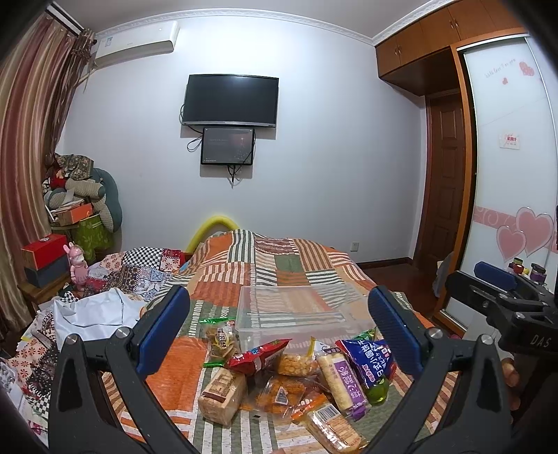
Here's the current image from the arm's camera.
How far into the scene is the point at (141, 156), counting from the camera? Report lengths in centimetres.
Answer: It's roughly 140.2 cm from the lens.
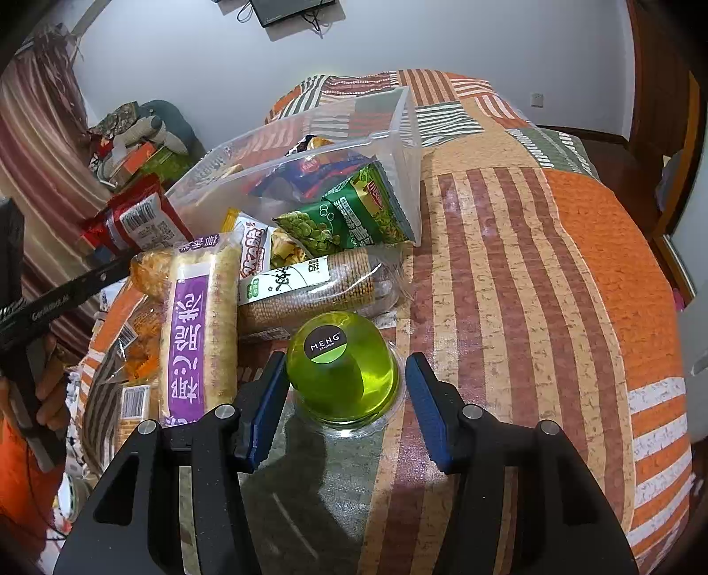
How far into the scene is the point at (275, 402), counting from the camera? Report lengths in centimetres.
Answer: It's roughly 8.7 cm from the lens.
